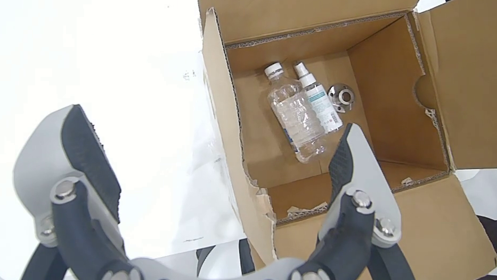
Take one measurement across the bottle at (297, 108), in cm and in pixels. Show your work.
True size ≈ 6.4 cm
Endpoints: (277, 119), (309, 102)
Size in the image = √((309 - 277)² + (119 - 102)²) = 36 px
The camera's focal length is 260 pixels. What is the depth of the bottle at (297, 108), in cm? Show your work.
Depth = focal length · true size / size in the image = 260 · 6.4 / 36 = 46.2 cm
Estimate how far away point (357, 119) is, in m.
0.490
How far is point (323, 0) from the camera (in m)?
0.310
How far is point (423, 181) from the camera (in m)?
0.332
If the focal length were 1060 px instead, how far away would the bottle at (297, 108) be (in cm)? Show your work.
Depth = focal length · true size / size in the image = 1060 · 6.4 / 36 = 188.4 cm
